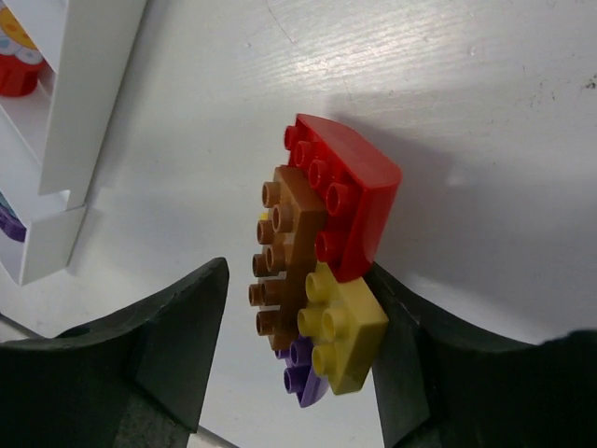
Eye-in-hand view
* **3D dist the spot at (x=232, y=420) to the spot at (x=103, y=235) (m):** 0.19
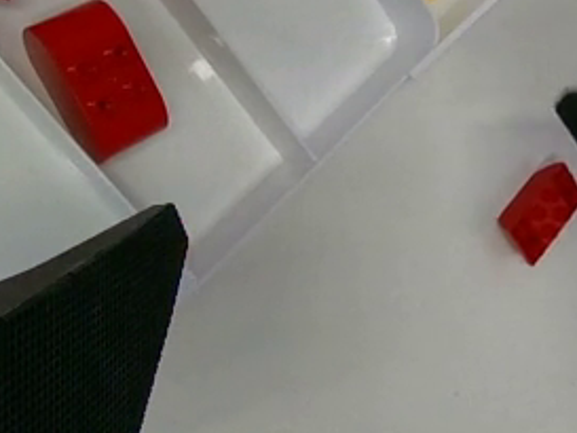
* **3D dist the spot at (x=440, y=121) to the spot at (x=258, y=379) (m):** 0.18
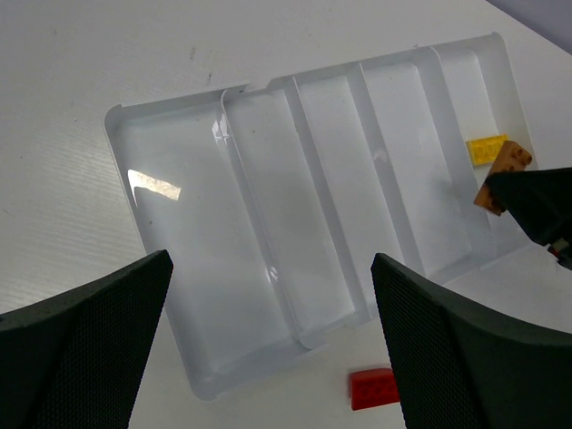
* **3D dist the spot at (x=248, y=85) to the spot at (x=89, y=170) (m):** 0.17
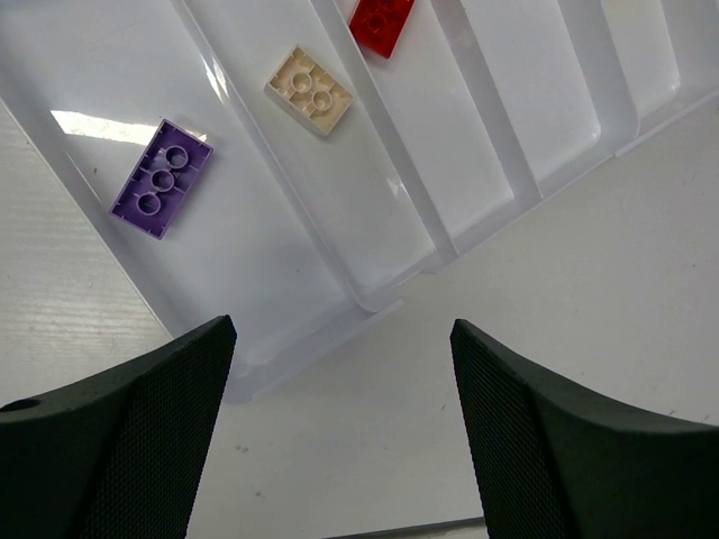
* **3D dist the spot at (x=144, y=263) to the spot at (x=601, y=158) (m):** 0.34
